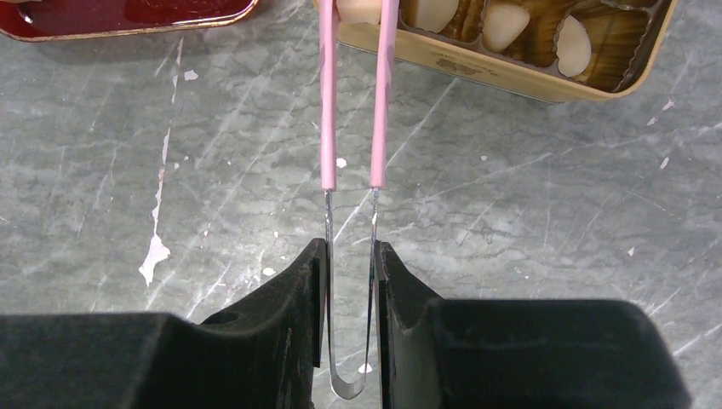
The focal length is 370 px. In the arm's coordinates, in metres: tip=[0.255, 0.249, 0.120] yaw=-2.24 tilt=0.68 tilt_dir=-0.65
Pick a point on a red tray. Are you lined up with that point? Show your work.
Red tray: pixel (51, 20)
Spot straight below the gripper: (363, 200)
Gap right in the image ≈ -0.192 m
Gap up in the image ≈ 0.116 m
Image right, in the arm's axes = (cos(yaw), sin(yaw)) = (cos(-2.24), sin(-2.24)) = (-0.620, -0.784)
Image up, in the arm's axes = (-sin(yaw), cos(yaw)) = (0.784, -0.620)
Move = gap right * image right + gap up * image up = -0.192 * (-0.620, -0.784) + 0.116 * (0.784, -0.620) = (0.210, 0.079) m
Target = tip + move = (0.255, 0.249) + (0.210, 0.079) = (0.465, 0.328) m
Distance to move = sqrt(0.210^2 + 0.079^2) = 0.224 m
Lined up (within 0.02 m)? 0.224 >= 0.02, so no
